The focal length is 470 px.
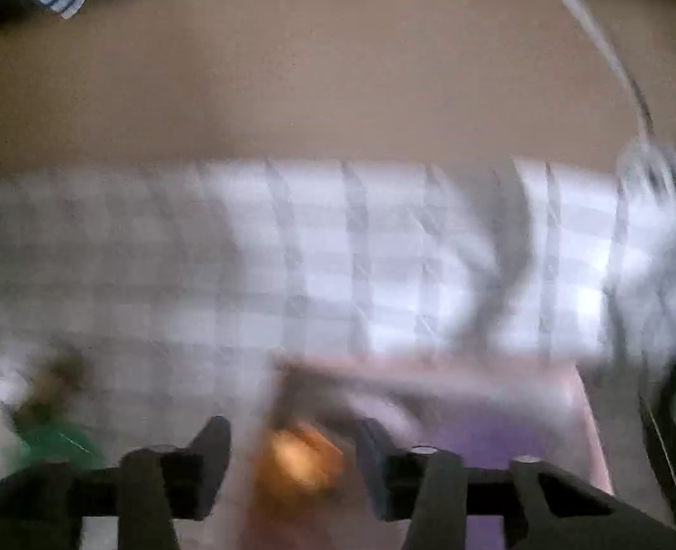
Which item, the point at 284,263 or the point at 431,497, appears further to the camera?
the point at 284,263

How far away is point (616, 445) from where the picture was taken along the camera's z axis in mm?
270

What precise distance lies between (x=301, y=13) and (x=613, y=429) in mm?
333

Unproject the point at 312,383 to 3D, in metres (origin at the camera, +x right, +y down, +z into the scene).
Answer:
(-0.014, 0.062, 0.270)

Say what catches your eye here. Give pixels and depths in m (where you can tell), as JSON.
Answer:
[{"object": "table", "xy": [221, 243], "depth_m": 0.315}, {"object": "pink box", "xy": [583, 415]}]

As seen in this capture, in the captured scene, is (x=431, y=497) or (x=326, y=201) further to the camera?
(x=326, y=201)

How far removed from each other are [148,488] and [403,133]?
0.252 meters

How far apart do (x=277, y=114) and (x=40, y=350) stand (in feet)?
0.846

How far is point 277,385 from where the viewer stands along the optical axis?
26.2cm

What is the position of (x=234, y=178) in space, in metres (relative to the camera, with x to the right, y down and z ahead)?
(-0.065, -0.062, 0.293)

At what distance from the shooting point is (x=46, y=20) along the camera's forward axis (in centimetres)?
25.4

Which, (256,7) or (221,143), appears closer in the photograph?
(256,7)

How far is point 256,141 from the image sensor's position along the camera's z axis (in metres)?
0.293

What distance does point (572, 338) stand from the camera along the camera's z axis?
288 millimetres

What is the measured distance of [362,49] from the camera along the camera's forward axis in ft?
0.841

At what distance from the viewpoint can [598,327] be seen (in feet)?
0.914

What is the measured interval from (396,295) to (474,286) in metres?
0.050

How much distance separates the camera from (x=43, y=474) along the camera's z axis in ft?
0.225
